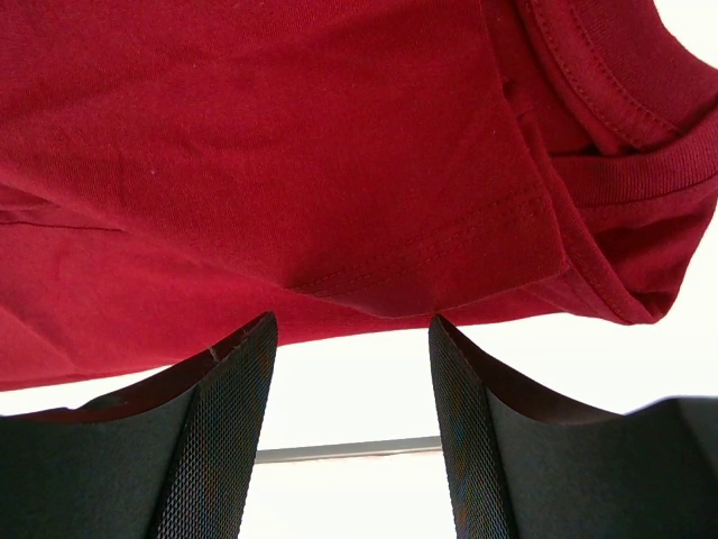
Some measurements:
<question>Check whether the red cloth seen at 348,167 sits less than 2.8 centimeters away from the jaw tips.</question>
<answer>no</answer>
